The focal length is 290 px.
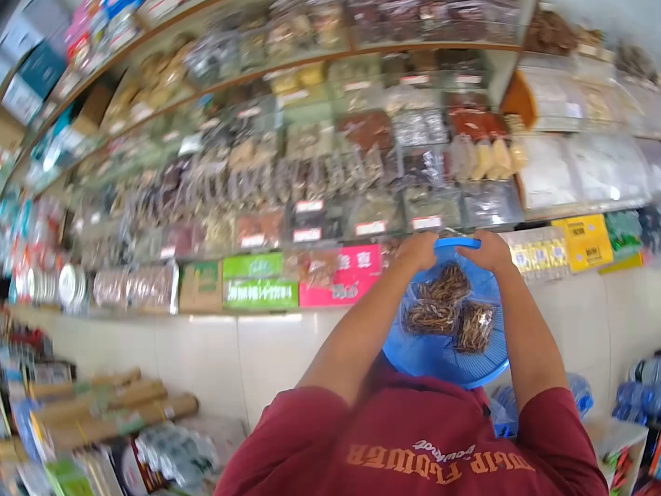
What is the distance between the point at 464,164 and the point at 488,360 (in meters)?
0.57

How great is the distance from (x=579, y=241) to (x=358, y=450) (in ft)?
3.90

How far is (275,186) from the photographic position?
34.90 inches

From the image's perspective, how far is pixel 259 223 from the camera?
40.57 inches

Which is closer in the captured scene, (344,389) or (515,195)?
(344,389)

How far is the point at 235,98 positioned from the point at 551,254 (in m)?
1.33

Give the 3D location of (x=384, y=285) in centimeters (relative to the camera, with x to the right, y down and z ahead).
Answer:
(9.8, 6.8, 51.3)

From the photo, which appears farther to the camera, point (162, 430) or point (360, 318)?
point (162, 430)

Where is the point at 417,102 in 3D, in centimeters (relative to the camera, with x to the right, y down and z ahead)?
(28.8, -50.1, 85.4)

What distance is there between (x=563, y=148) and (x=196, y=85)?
4.398 feet

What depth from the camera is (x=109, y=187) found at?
4.058 ft

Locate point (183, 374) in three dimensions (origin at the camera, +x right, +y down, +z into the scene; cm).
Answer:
(-115.1, 95.2, 182.0)

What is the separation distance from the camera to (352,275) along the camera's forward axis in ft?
3.10

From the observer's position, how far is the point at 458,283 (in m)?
0.65

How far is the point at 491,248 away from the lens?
0.53m

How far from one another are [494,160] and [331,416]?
840mm

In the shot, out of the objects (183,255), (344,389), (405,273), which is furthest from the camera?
(183,255)

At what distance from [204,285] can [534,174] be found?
135.5cm

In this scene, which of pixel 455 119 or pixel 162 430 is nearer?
pixel 455 119

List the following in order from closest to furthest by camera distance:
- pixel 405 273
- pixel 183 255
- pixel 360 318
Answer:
pixel 360 318, pixel 405 273, pixel 183 255

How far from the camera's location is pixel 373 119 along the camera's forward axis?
100.3cm

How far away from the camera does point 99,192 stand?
1340 mm

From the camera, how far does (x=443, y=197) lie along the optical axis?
0.90 m
